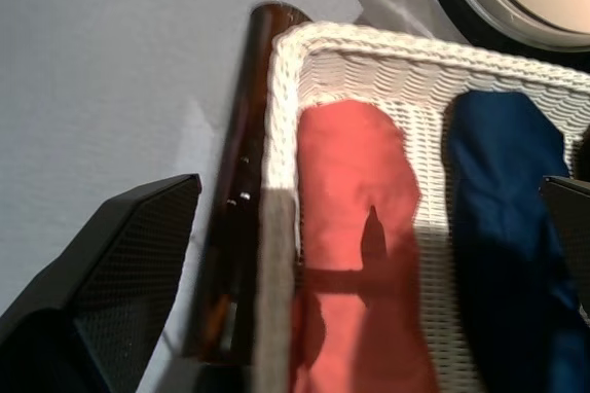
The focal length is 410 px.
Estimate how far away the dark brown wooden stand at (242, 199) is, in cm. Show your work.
Real size ≈ 27.1 cm
Edges: (215, 362), (277, 2)
Size in pixels = √((277 − 215)² + (362 − 2)²) = 365 px
Distance = focal length × real size / size in pixels = 410 × 27.1 / 365 = 30.4 cm
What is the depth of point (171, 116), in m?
0.669
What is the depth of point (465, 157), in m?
0.319
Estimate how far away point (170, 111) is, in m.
0.672
